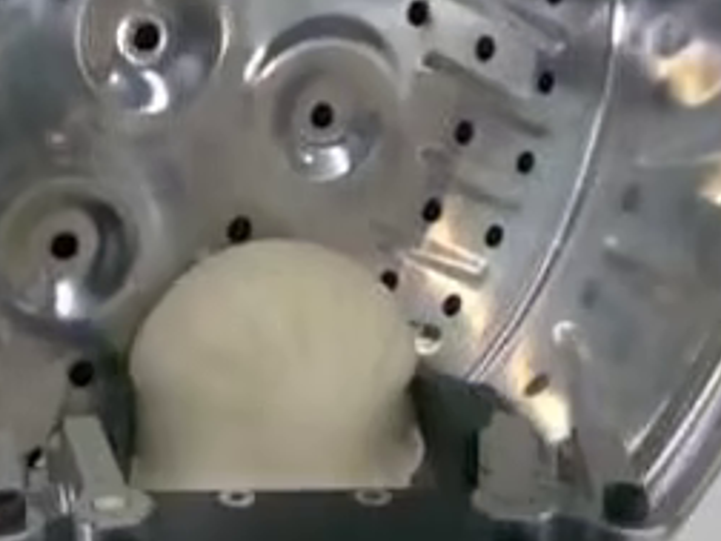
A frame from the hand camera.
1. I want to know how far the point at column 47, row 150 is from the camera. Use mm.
200
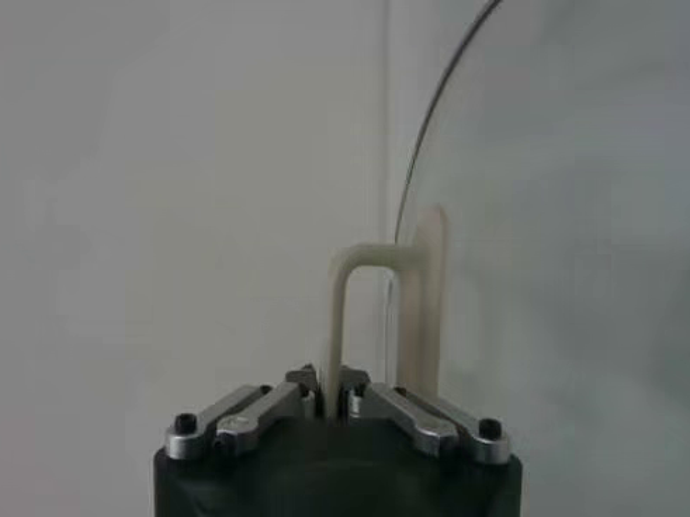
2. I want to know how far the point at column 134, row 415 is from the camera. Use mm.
561
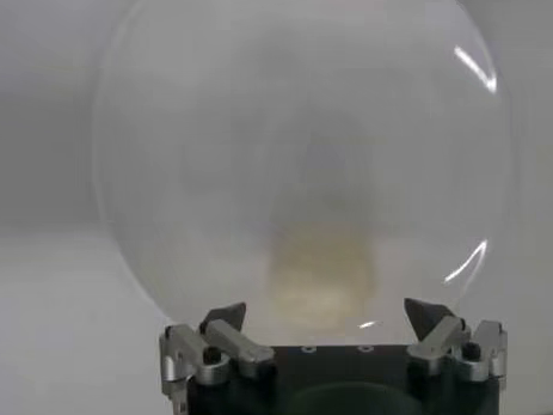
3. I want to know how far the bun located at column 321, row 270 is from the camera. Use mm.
306
